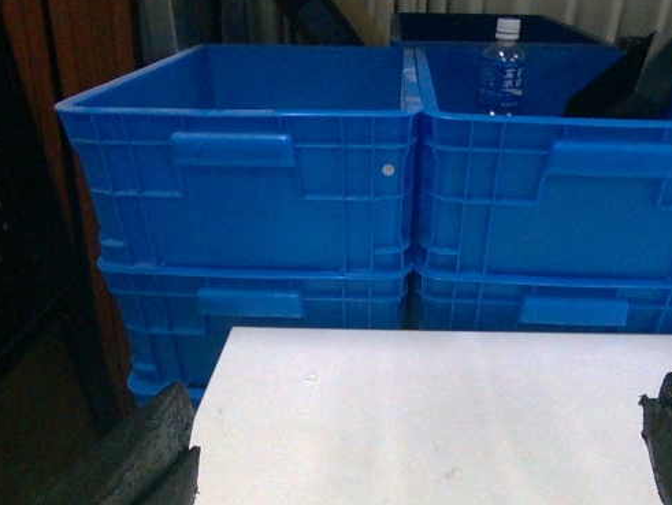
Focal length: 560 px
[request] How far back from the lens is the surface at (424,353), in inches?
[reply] 20.1
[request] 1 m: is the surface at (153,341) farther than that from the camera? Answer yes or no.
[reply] No.
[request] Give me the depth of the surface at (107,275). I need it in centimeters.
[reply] 56.2
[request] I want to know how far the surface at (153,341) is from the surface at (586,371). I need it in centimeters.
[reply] 43.4
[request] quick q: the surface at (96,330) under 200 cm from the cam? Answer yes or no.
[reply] Yes.
